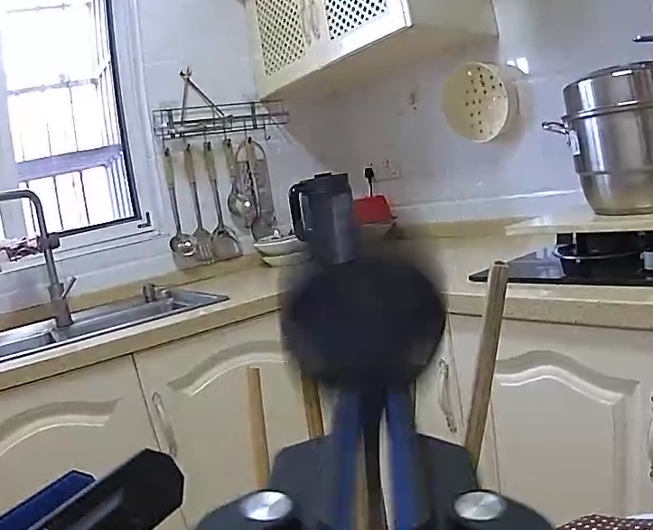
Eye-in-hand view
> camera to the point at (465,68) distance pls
Looks like 1.42 metres.
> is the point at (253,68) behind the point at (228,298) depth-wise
yep
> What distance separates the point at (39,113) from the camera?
I'd say 1.53 metres.
